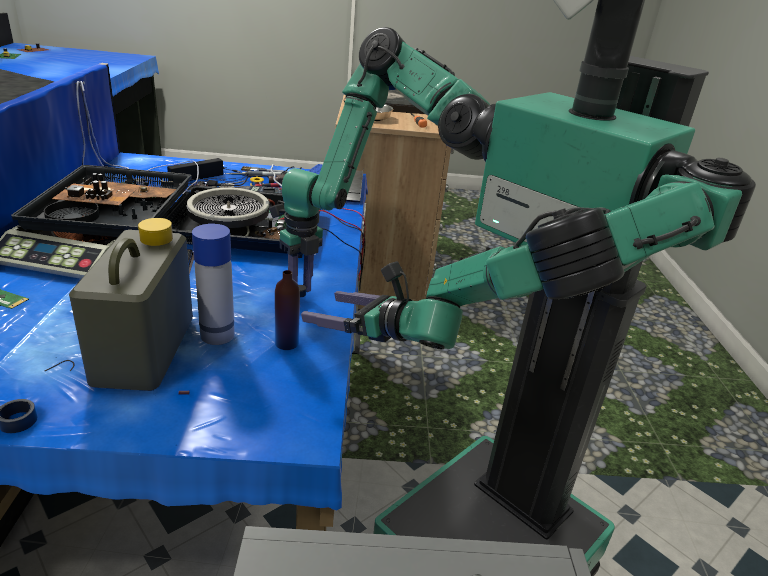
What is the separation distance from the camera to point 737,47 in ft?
8.827

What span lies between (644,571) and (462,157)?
2.848 meters

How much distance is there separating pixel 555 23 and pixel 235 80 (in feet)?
6.433

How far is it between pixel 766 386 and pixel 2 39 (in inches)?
163.96

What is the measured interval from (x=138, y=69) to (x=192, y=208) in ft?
7.160

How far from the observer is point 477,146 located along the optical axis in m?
0.995

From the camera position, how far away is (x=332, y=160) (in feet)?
3.715

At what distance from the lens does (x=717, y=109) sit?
2809 mm

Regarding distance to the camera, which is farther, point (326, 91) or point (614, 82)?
point (326, 91)

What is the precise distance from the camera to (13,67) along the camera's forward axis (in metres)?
2.927

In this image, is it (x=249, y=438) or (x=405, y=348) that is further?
(x=405, y=348)

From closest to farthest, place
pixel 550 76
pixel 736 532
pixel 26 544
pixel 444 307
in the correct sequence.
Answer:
pixel 444 307
pixel 26 544
pixel 736 532
pixel 550 76

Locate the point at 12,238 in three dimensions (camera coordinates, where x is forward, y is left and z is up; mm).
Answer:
(1336, 833, 111)

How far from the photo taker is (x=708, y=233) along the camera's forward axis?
2.431ft

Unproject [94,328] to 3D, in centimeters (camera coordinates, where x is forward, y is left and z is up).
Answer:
(93.5, 45.4, -6.4)

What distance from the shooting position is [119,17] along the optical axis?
3515 millimetres

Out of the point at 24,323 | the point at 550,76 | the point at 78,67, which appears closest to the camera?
the point at 24,323

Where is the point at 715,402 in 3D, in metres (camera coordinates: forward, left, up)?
(2.253, -1.254, -0.433)

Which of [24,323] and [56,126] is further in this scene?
[56,126]

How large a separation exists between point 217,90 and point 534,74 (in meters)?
1.968

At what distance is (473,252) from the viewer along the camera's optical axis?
125.66 inches

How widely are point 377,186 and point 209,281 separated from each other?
1.346 metres

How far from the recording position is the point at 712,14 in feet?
9.563
